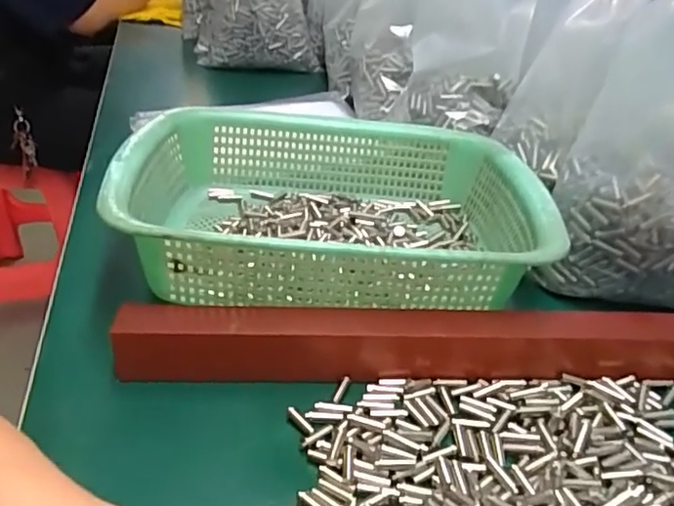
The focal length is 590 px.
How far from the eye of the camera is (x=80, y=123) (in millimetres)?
1176

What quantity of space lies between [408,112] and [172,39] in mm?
632

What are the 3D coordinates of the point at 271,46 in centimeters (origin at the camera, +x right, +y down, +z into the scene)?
(-9.5, -29.9, 84.7)

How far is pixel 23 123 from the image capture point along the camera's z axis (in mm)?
1152

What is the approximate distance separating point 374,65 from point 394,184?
21.1cm

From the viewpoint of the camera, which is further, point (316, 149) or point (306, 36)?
point (306, 36)

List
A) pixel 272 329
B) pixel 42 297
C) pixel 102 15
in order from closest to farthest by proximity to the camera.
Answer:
pixel 272 329
pixel 102 15
pixel 42 297

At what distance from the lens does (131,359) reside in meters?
0.333

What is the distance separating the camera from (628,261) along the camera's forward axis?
0.401 meters

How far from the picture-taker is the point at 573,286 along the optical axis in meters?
0.433

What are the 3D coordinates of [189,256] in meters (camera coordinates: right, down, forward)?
(-0.088, 0.002, 0.352)

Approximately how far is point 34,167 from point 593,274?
1.149 metres

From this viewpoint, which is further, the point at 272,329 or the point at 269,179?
the point at 269,179

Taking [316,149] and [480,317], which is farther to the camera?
[316,149]

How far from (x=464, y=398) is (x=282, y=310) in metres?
0.120

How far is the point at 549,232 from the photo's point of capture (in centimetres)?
37.5

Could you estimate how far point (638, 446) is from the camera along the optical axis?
1.048 feet

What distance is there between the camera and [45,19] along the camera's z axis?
1052mm

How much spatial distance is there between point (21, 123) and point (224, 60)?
21.14 inches

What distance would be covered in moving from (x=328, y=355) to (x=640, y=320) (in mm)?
195

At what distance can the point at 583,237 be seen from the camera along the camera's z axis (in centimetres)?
41.1

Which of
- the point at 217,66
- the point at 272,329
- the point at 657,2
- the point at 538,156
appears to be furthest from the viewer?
the point at 217,66

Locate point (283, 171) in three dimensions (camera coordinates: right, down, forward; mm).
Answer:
(-48, -74, 532)
